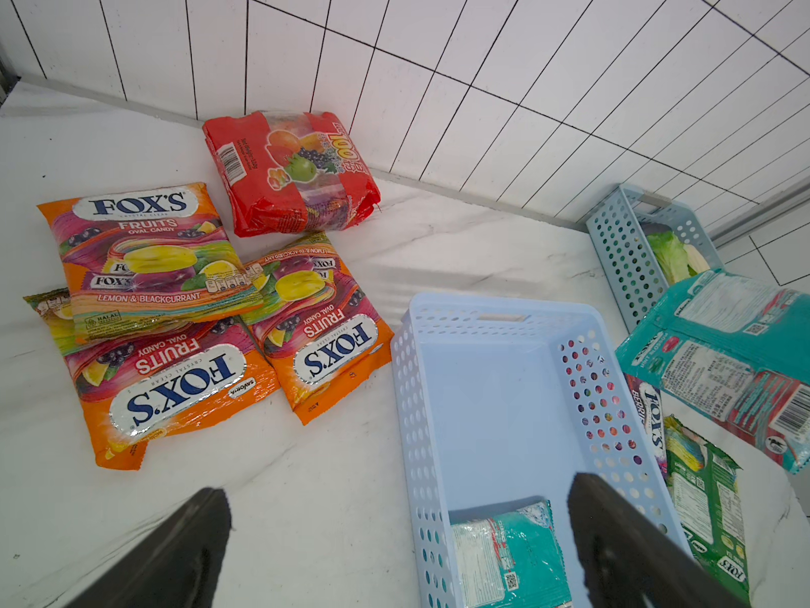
Planning a pinch grasp on the orange candy bag located at (320, 330): how wide is it? No need to be exact.
Answer: Roughly 5 inches.
how wide the red bag located at (299, 182) is? No need to be exact.
Answer: 6 inches, roughly.
Which is at less depth: the marble located at (6, 520) or the teal candy bag located at (509, 552)?
Answer: The teal candy bag is in front.
